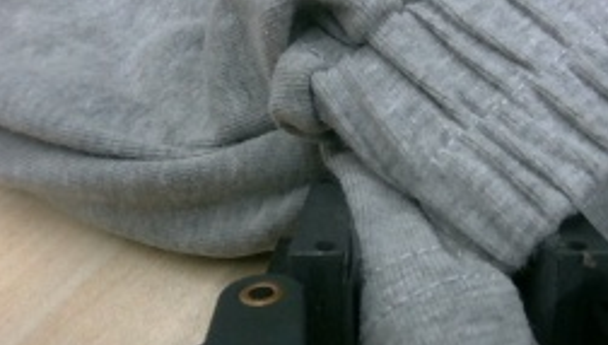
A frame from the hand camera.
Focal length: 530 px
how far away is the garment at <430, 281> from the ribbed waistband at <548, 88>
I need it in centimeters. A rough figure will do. 4 centimeters.
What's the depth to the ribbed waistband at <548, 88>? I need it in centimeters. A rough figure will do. 8 centimeters.
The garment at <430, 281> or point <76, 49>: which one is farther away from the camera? Point <76, 49>.
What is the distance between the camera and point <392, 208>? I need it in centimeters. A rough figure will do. 8 centimeters.
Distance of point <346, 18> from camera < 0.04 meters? No.
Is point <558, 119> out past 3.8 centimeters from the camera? Yes.
